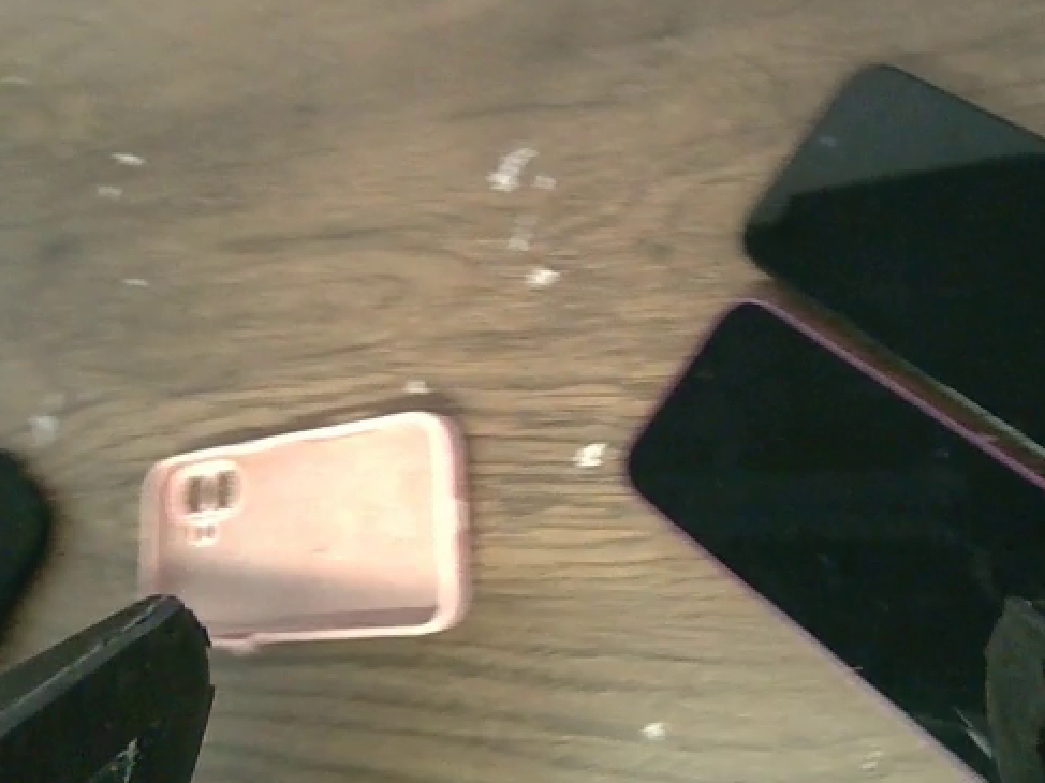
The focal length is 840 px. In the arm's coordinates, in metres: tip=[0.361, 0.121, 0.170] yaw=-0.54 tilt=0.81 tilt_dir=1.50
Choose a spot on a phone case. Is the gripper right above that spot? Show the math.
Phone case: at (322, 533)
Spot straight below the gripper: (836, 606)
Gap right in the picture: about -0.187 m
Gap up in the picture: about 0.023 m
Picture right, in the arm's axes = (cos(yaw), sin(yaw)) = (cos(-0.54), sin(-0.54)) = (0.858, -0.514)
Picture up, in the arm's axes = (-sin(yaw), cos(yaw)) = (0.514, 0.858)
Move = gap right * picture right + gap up * picture up = -0.187 * (0.858, -0.514) + 0.023 * (0.514, 0.858) = (-0.149, 0.116) m
New position = tip + move = (0.361, 0.121) + (-0.149, 0.116) = (0.212, 0.237) m
Distance to move = sqrt((-0.149)^2 + 0.116^2) = 0.189 m
Lined up (within 0.02 m)? 0.189 >= 0.02, so no
